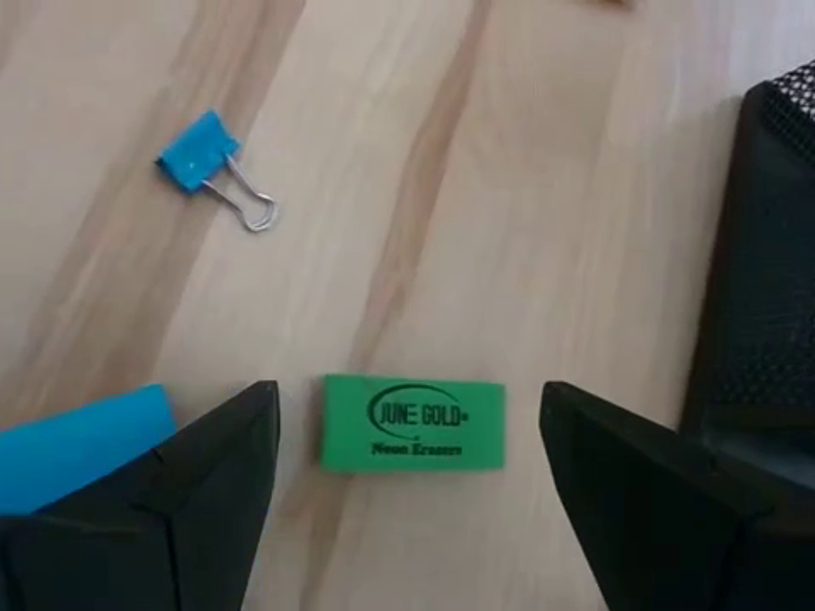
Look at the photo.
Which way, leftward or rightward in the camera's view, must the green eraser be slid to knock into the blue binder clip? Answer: Leftward.
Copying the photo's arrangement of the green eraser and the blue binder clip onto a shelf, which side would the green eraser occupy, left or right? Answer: Right.
